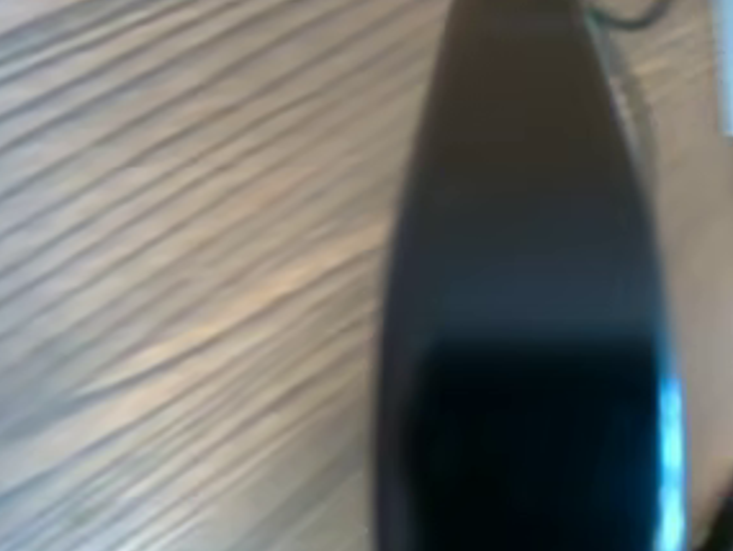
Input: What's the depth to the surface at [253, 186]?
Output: ~26.4 cm
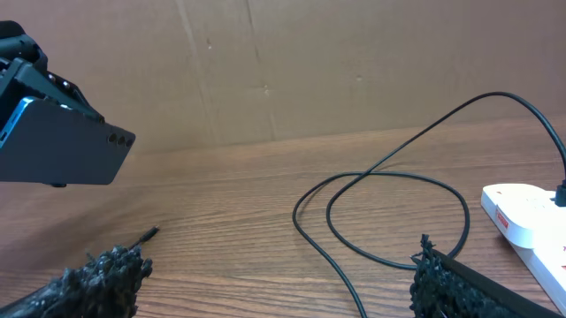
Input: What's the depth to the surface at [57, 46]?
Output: ~65.7 cm
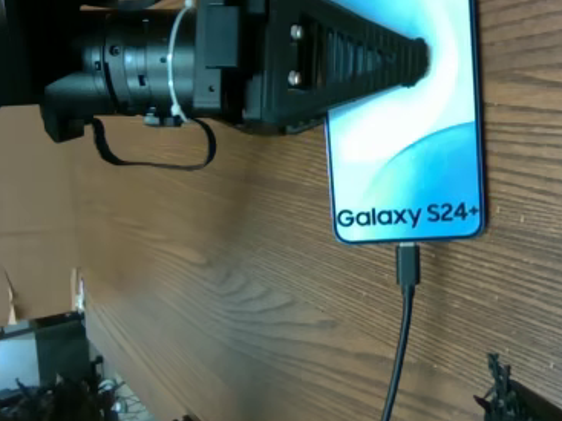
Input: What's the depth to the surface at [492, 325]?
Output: ~24.9 cm
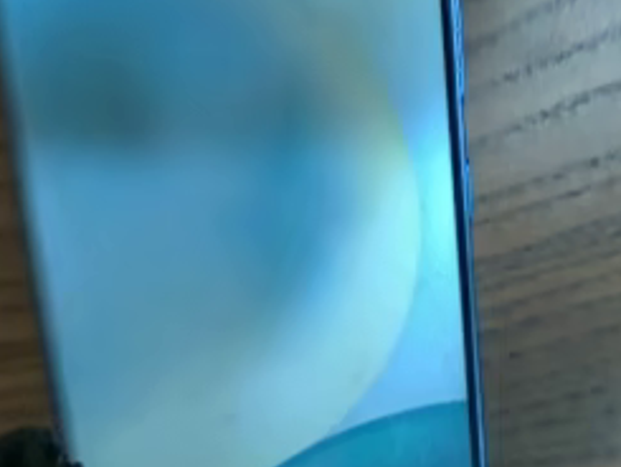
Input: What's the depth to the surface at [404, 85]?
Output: ~13.1 cm
